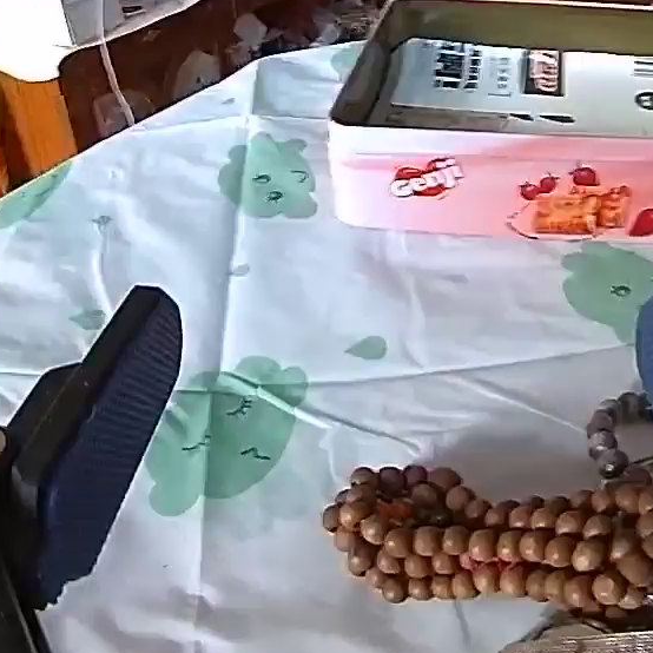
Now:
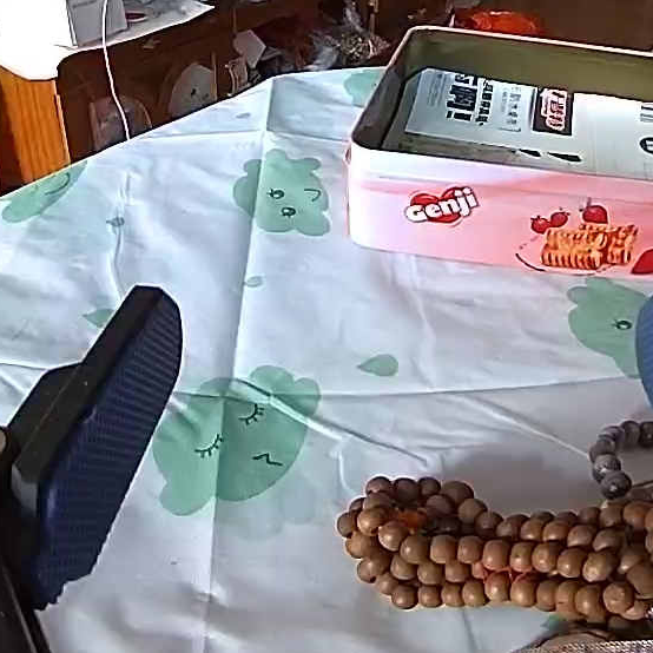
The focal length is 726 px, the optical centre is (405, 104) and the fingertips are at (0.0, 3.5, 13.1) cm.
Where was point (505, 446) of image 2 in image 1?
[499, 426]
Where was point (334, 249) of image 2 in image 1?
[321, 231]
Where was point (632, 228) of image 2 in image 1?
[624, 189]
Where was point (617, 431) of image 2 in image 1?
[614, 406]
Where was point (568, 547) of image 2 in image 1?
[557, 535]
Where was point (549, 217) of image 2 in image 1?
[538, 183]
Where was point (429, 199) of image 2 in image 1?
[413, 173]
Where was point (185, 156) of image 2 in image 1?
[170, 147]
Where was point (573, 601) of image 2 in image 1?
[562, 593]
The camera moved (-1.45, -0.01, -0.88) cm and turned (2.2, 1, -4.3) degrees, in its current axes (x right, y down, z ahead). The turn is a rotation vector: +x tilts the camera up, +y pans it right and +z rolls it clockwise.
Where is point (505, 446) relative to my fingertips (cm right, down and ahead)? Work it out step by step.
Match in image 1: (499, 426)
Lens distortion: too large to triangulate
Estimated depth ≈ 21.1 cm
Right of the camera ≈ 3.2 cm
Down from the camera ≈ 10.9 cm
Offset = (right, down, depth) − fingertips = (3.2, 10.9, 21.1) − (0.0, 3.5, 13.1) = (3.2, 7.4, 8.0) cm
Would the fingertips close on that exact spot? no
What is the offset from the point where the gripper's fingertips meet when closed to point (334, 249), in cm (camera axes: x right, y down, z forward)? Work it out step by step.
Match in image 1: (321, 231)
Lens distortion: small
Corrected for the turn = (321, 231) rotated by (-2.2, -1, 4.3) degrees = (297, 253)
Parallax in x = 297 − 334 = -37 px
Pixels from centre = 297 − 405 = -108 px
Depth = (focal length × move right − pixels from centre × move ahead) / parallax = (726 × (-1.45) − (-108) × (-0.88)) / (-37) = (-1052.7 − 95.04) / (-37) = -1147.74 / (-37) = 31.0 cm
Right of the camera = (x − centre x) × depth / focal length = (334 − 405) × 31.0 / 726 = -3.0 cm
Down from the camera = (y − centre y) × depth / focal length = (249 − 104) × 31.0 / 726 = 6.2 cm
Offset = (right, down, depth) − fingertips = (-3.0, 6.2, 31.0) − (0.0, 3.5, 13.1) = (-3.0, 2.7, 17.9) cm
Would the fingertips close on that exact spot? no
